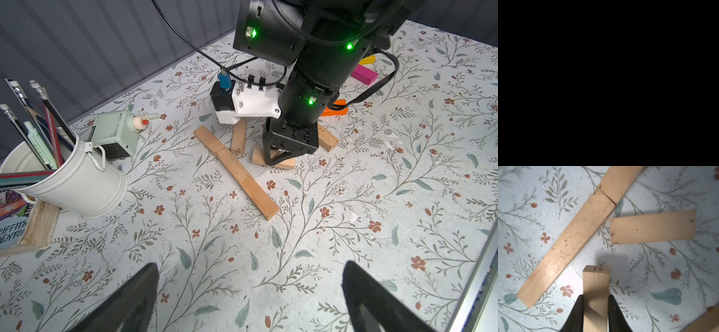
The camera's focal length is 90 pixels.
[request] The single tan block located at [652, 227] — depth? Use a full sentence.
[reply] The z-distance from the camera to the single tan block located at [652, 227] is 92 millimetres.
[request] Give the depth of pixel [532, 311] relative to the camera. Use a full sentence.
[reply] In this image, the depth of pixel [532, 311] is roughly 119 millimetres.
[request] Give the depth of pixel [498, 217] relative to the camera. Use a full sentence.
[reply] By my estimate, pixel [498, 217] is 102 millimetres from the camera.
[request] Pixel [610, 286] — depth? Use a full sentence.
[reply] Seen from the camera, pixel [610, 286] lies at a depth of 115 millimetres.
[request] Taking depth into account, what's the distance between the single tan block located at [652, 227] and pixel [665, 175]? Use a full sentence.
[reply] The distance separating the single tan block located at [652, 227] and pixel [665, 175] is roughly 53 millimetres.
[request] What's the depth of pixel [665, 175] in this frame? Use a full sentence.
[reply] The camera is separated from pixel [665, 175] by 100 millimetres.
